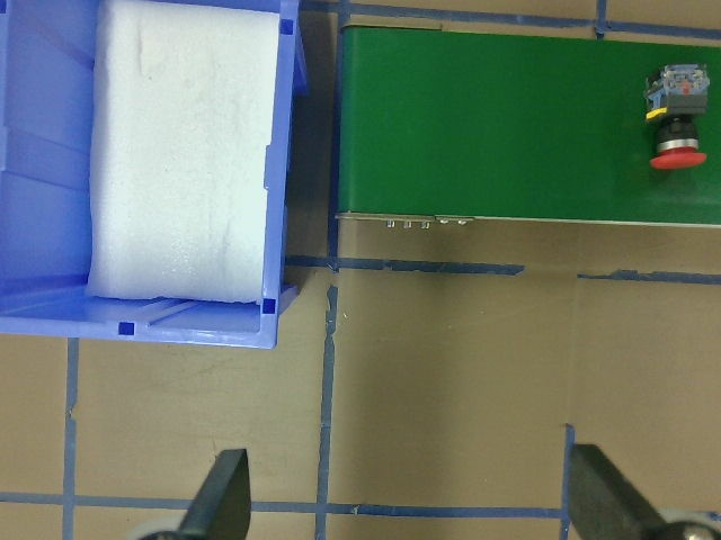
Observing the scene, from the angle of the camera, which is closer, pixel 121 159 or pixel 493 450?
pixel 121 159

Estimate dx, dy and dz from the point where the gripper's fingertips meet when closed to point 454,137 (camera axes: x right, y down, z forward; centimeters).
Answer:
(6.1, -16.6, 26.1)

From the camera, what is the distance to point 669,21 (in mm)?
499

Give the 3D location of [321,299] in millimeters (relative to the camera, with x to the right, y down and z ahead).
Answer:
(-40, 26, 494)

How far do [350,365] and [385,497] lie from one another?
0.134m

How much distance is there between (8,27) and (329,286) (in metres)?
0.308

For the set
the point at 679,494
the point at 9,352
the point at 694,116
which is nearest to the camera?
the point at 694,116

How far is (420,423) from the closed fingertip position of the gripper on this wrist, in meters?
0.357

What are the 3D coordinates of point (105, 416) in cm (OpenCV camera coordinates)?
(-24.3, 13.6, 49.0)

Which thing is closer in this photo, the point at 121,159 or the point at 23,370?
the point at 121,159

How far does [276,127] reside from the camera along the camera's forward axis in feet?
1.143

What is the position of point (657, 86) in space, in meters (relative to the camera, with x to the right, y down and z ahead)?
(0.235, -0.149, 0.417)

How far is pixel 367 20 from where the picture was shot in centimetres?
48.6

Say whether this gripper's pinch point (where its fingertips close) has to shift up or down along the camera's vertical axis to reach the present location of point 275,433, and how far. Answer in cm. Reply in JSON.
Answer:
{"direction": "down", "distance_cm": 9.7}

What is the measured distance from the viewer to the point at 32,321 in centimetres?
34.7

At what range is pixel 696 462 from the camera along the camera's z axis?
0.518 meters

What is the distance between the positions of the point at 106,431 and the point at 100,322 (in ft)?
0.631

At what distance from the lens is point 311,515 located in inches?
19.78

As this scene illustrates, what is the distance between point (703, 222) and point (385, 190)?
0.267m

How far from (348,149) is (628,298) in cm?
30.9

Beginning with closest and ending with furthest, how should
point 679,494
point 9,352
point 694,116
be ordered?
point 694,116, point 9,352, point 679,494

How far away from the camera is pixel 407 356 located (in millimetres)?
500

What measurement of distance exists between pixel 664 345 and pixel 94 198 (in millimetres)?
546

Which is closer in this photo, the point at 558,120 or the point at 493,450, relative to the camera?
the point at 558,120

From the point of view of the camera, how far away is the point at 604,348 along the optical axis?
20.02 inches

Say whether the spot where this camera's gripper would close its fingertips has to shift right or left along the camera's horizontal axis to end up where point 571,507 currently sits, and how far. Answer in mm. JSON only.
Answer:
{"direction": "right", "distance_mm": 44}

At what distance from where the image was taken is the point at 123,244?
0.449 metres
